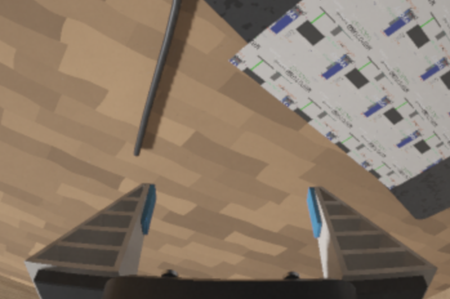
Prompt: How far apart are the jaw tips and the spot at (230, 34)?
Response: 122 millimeters

Prompt: how far to strafe and how far to raise or lower to aim at the spot at (231, 206)
Response: Left 4 millimeters, down 151 millimeters

Prompt: how far is the spot at (231, 206) in front of gripper along the direction its pointing
Response: 172 millimeters

